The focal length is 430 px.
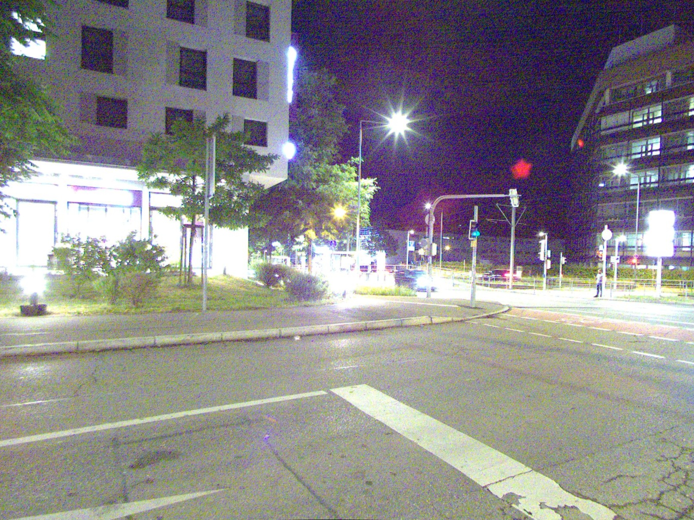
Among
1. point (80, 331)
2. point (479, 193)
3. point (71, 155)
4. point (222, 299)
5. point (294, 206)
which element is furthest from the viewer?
point (294, 206)

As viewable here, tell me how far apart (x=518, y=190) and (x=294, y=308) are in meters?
19.4

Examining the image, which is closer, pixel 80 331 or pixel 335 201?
pixel 80 331

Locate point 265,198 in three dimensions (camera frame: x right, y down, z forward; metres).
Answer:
(-6.99, -5.00, 36.20)

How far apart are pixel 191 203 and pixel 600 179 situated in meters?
62.5

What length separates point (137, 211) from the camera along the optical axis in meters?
19.3

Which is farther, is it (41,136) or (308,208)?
(308,208)

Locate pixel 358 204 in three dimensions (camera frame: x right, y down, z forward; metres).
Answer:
(0.84, -4.24, 33.77)

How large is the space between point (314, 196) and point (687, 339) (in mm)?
24440

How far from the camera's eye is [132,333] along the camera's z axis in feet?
22.4

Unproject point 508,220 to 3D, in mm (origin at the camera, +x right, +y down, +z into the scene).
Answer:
(14475, -3418, 38796)

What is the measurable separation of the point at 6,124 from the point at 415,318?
8891 millimetres

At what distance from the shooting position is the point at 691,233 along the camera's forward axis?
57.4m

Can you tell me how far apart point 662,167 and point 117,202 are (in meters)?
60.8

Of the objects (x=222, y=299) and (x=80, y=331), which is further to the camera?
(x=222, y=299)

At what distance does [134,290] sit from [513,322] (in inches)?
353

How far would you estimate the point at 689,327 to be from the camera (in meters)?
10.7

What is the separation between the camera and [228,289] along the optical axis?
44.6 feet

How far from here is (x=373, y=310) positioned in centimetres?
1041

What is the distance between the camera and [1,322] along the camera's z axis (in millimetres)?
6963

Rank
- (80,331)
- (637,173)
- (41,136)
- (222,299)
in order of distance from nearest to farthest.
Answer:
(80,331)
(41,136)
(222,299)
(637,173)

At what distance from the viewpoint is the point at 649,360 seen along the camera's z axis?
22.4 feet

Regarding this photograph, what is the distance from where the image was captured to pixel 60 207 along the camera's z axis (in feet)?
58.5
